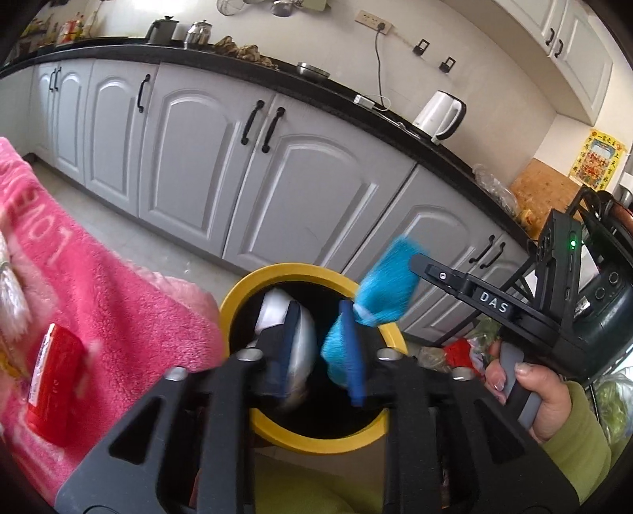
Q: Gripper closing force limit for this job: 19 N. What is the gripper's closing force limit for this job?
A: The closing force limit is 19 N.
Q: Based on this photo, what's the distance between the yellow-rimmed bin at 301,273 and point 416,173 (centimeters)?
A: 42.0 centimetres
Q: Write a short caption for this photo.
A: A gripper holds a blue cloth above an open bin in a kitchen.
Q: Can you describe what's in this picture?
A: A wide-angle kitchen view shows pale cabinets under a dark countertop, a white kettle, pink fabric on the left, and a black gripper over a round bin, with a person's hand on a second black device at the right.
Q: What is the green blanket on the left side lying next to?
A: The fabric on the left is pink, not green, and a red can-like object is lying on it.
